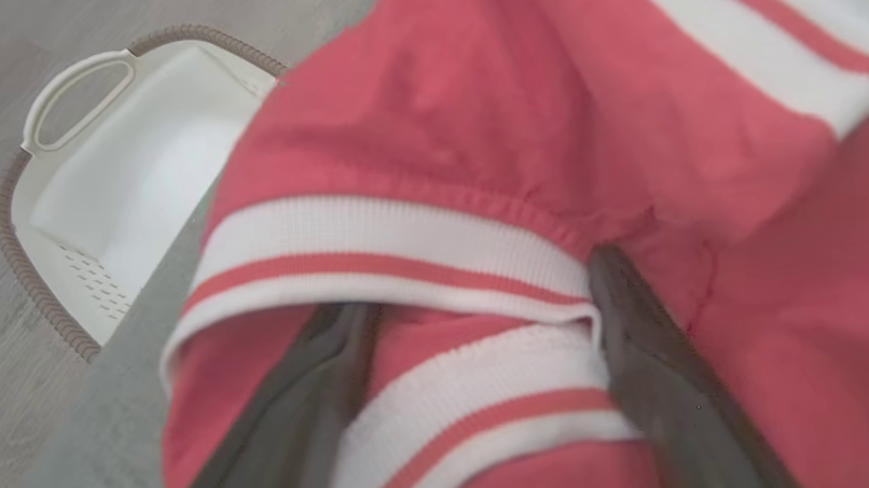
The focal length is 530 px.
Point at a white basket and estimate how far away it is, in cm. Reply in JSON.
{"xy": [109, 171], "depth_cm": 47.1}
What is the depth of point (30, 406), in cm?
49.9
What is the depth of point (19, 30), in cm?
72.0
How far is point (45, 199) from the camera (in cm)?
43.8
